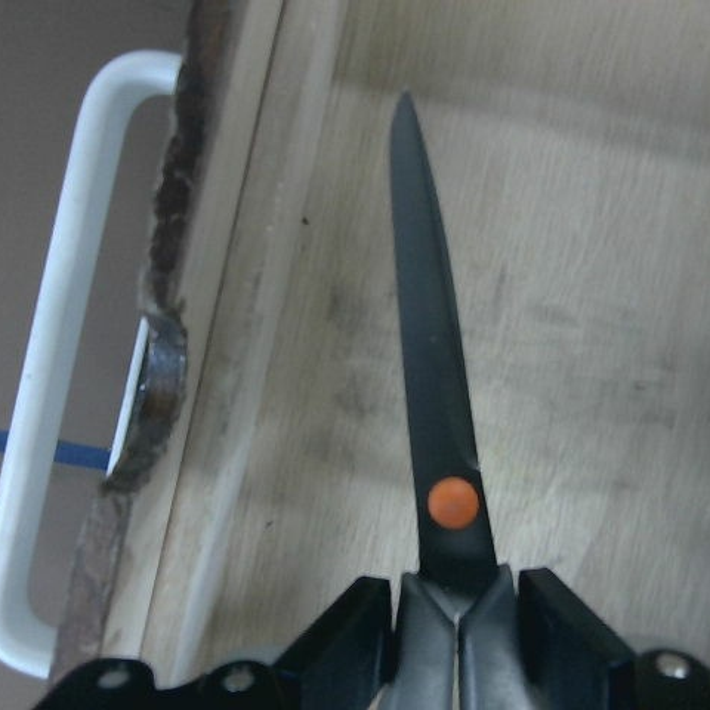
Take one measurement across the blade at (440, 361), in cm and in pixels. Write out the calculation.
True size ~ 10.3 cm
Opposite edges: (422, 138), (460, 593)
Apparent size = sqrt((460 - 422)**2 + (593 - 138)**2) = 457 px
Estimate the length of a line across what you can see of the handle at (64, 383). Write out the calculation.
True size ~ 16.5 cm
Opposite edges: (5, 662), (136, 51)
Apparent size = sqrt((136 - 5)**2 + (662 - 51)**2) = 625 px
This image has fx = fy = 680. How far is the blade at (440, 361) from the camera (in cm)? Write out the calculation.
Depth = focal length * true size / apparent size = 680 * 10.3 / 457 = 15.3 cm
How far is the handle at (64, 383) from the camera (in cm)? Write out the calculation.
Depth = focal length * true size / apparent size = 680 * 16.5 / 625 = 18.0 cm
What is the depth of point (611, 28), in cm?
21.3
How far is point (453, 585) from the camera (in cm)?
14.6
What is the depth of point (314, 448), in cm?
21.8
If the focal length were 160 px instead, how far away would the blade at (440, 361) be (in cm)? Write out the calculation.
Depth = focal length * true size / apparent size = 160 * 10.3 / 457 = 3.6 cm
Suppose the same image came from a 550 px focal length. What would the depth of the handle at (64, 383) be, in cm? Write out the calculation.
Depth = focal length * true size / apparent size = 550 * 16.5 / 625 = 14.5 cm
